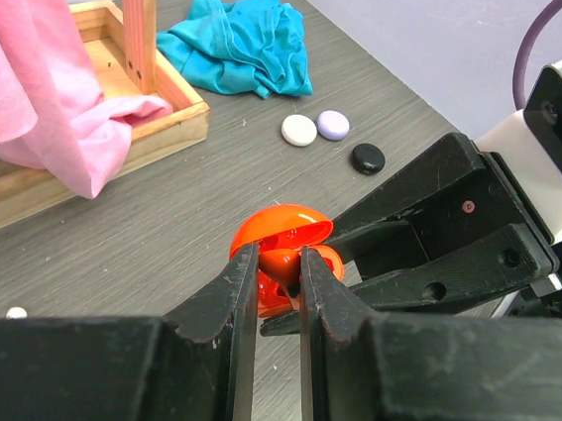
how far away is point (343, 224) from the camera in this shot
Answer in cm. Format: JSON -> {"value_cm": 18.7}
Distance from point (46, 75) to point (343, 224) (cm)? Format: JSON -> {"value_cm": 19.3}
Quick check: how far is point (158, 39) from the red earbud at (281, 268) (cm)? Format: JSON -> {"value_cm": 51.7}
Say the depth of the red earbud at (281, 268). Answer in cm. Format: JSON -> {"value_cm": 14.1}
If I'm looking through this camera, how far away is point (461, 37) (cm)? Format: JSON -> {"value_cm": 63.3}
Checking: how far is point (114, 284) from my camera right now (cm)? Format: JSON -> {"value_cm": 37.0}
